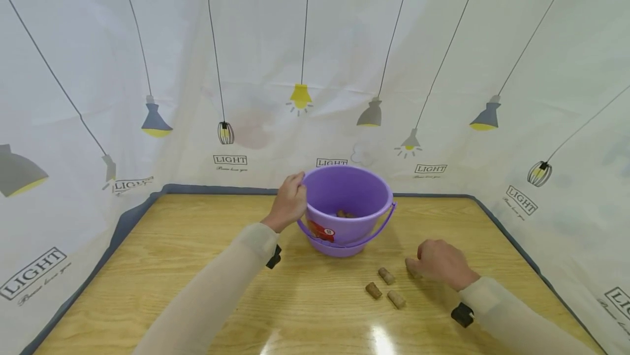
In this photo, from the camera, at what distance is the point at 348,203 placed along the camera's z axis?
2.043ft

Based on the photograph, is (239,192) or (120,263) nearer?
(120,263)

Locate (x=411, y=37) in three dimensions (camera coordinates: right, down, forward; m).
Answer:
(0.197, -0.315, 0.500)

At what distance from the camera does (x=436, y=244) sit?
0.492m

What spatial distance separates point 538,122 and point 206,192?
891mm

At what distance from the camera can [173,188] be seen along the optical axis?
757 mm

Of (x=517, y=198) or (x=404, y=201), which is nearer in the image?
(x=517, y=198)

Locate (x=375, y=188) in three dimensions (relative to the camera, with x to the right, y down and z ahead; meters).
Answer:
(0.156, 0.029, 0.625)

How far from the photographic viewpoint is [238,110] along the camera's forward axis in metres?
0.617

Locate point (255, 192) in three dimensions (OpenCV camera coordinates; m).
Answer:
(-0.185, 0.051, 0.777)

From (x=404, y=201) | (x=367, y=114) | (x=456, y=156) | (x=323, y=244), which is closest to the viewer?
(x=323, y=244)

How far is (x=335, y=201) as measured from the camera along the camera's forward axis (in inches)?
24.26

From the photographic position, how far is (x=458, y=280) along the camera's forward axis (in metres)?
0.418

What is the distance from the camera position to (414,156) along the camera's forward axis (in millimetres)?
701

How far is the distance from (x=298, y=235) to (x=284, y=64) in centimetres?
45.9

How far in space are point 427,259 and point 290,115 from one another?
18.48 inches

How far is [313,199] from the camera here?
1.997 feet

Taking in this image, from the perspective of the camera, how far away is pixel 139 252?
0.596 meters

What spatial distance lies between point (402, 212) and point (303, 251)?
0.329 metres

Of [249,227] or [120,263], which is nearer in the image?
[249,227]

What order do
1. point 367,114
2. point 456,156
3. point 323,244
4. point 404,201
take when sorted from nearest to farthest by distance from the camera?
point 323,244, point 367,114, point 456,156, point 404,201

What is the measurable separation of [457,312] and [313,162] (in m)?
0.493

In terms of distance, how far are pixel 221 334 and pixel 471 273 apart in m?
0.463
